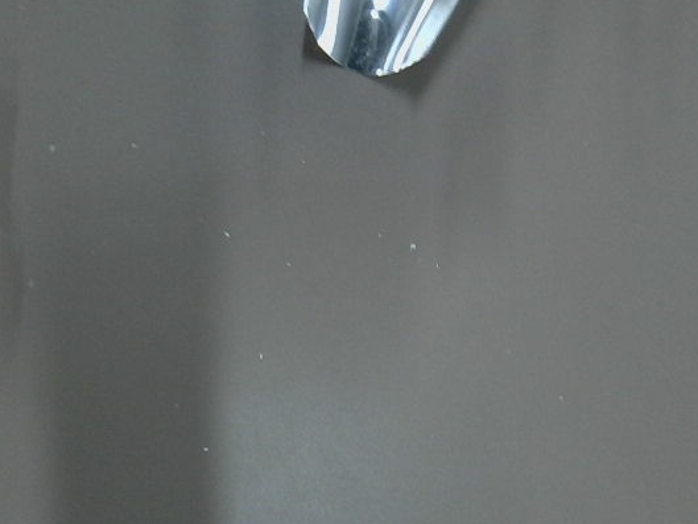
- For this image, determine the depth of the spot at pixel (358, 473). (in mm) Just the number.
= 343
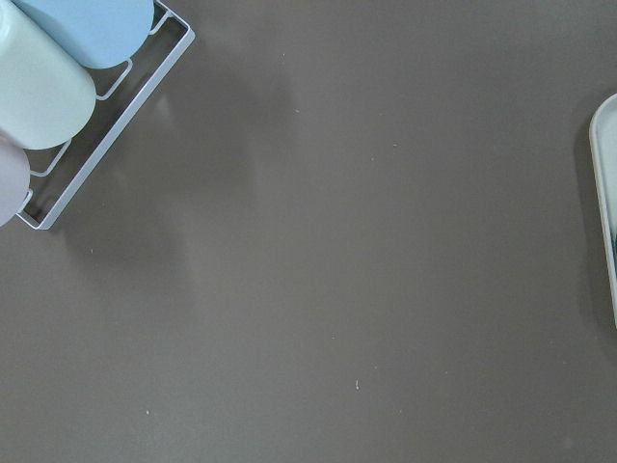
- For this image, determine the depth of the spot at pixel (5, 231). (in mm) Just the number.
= 411
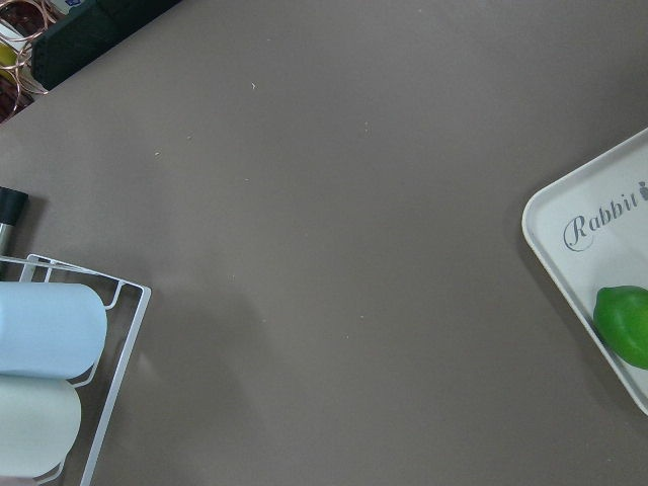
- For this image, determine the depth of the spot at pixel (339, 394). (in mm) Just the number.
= 413
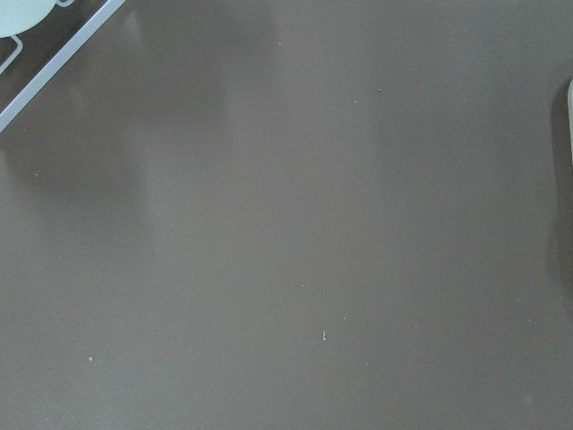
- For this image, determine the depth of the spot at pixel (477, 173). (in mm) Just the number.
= 346
